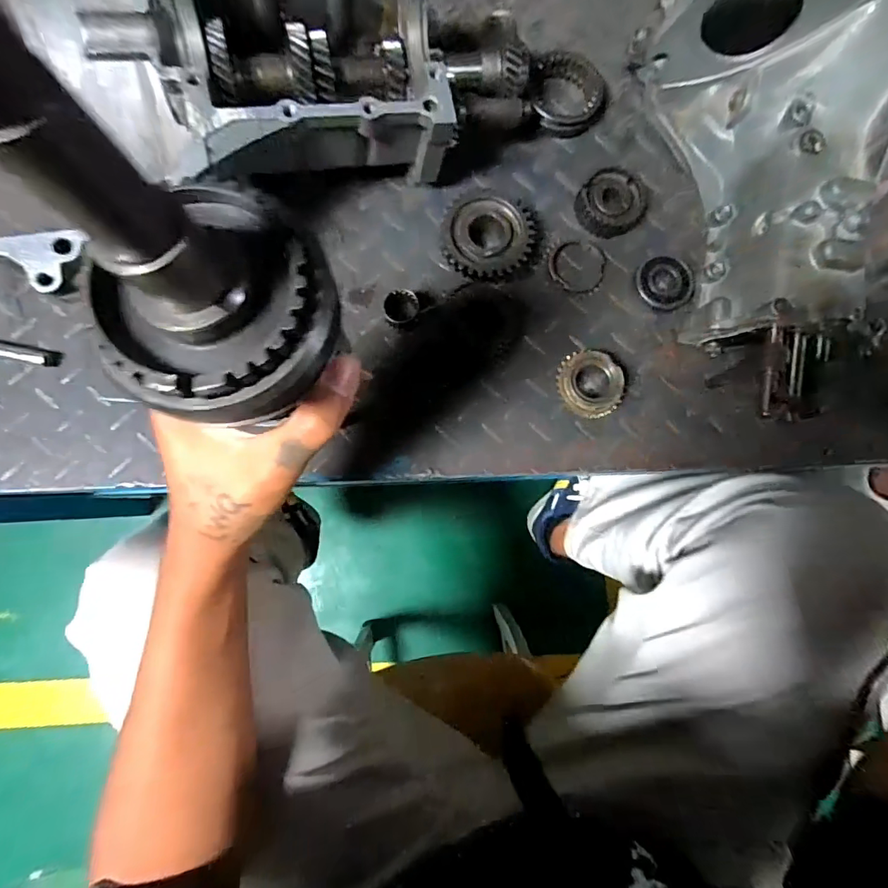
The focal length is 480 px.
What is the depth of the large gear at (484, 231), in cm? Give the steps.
Edges: (440, 236), (539, 236)
Real span ≈ 8.5 cm
Apparent span = 539 − 440 = 99 px
Depth = focal length × real span ÷ apparent span = 480 × 8.5 ÷ 99 = 41.2 cm
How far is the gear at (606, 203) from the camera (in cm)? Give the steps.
Edges: (573, 203), (647, 203)
Real span ≈ 6.6 cm
Apparent span = 647 − 573 = 74 px
Depth = focal length × real span ÷ apparent span = 480 × 6.6 ÷ 74 = 42.8 cm
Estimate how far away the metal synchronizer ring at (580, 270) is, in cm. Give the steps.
Edges: (546, 264), (606, 264)
Real span ≈ 5.3 cm
Apparent span = 606 − 546 = 60 px
Depth = focal length × real span ÷ apparent span = 480 × 5.3 ÷ 60 = 42.4 cm
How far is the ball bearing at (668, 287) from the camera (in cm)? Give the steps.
Edges: (635, 284), (694, 284)
Real span ≈ 5.1 cm
Apparent span = 694 − 635 = 59 px
Depth = focal length × real span ÷ apparent span = 480 × 5.1 ÷ 59 = 41.5 cm
